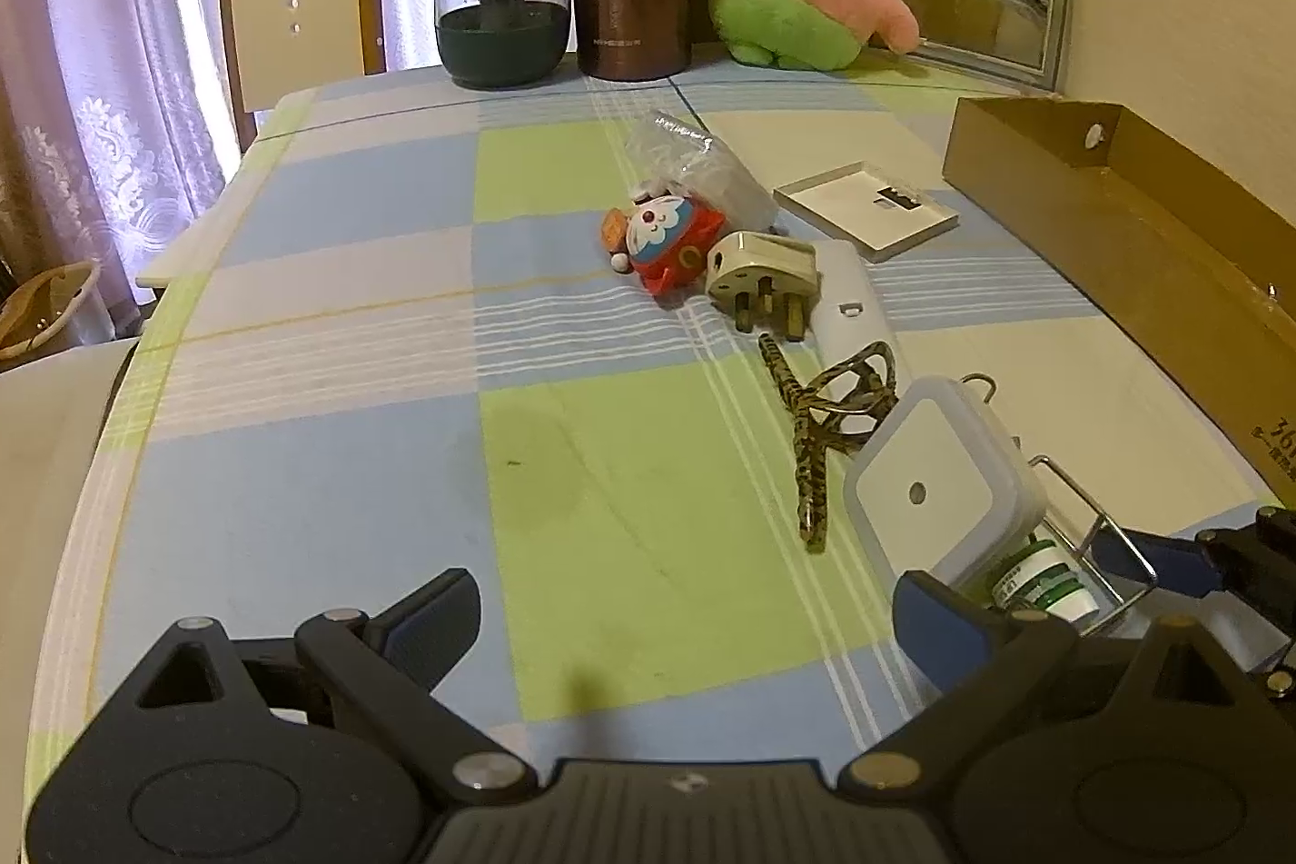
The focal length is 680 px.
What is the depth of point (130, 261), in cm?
127.8
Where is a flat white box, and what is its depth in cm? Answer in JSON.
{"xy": [865, 207], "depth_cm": 40.2}
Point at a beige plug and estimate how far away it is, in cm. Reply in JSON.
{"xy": [760, 271], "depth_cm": 29.6}
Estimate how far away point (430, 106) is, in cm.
50.9
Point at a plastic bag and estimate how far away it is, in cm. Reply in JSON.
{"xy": [697, 170], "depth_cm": 31.0}
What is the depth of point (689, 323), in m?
0.318
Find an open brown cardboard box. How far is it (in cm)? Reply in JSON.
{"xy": [1161, 261], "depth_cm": 28.8}
